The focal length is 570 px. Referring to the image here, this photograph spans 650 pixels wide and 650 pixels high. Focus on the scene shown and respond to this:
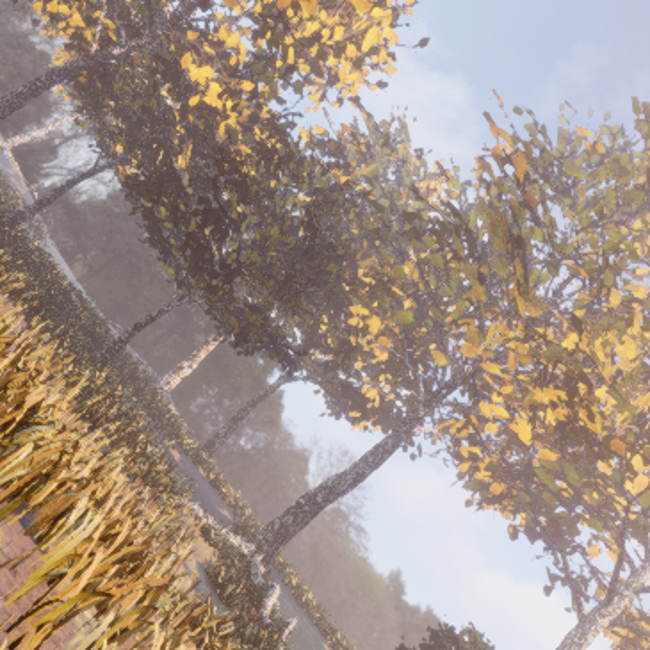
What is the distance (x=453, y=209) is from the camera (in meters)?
27.5

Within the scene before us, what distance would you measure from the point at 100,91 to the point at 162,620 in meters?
35.6

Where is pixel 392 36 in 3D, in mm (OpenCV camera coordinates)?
(4566, -19491, 35759)

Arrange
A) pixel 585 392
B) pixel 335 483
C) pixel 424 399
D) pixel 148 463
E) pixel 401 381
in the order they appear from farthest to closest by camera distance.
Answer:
pixel 401 381 → pixel 424 399 → pixel 335 483 → pixel 585 392 → pixel 148 463

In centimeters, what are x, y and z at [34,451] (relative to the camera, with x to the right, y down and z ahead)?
(-463, 191, 933)

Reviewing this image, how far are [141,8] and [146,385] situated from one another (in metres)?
27.2

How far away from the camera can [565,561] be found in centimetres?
3163

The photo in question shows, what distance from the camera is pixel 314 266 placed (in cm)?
3416

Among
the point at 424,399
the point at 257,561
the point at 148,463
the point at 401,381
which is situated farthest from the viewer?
the point at 401,381

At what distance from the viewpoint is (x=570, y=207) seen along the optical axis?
37197mm

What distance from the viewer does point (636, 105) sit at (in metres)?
35.8

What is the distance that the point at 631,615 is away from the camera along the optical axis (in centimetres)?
3482

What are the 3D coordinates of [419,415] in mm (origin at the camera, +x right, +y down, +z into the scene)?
(5686, 5113, 36347)

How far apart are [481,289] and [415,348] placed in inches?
695

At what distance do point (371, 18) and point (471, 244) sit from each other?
64.9ft

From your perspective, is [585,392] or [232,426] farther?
[232,426]

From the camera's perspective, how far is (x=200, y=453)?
4519 cm

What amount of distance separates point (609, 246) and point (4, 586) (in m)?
27.7

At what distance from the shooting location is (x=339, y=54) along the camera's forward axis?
129 ft

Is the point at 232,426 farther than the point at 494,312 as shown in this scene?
Yes

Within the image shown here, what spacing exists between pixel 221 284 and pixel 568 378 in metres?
17.5

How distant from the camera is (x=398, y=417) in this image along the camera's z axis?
46936 mm

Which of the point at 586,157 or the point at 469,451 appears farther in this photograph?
the point at 586,157
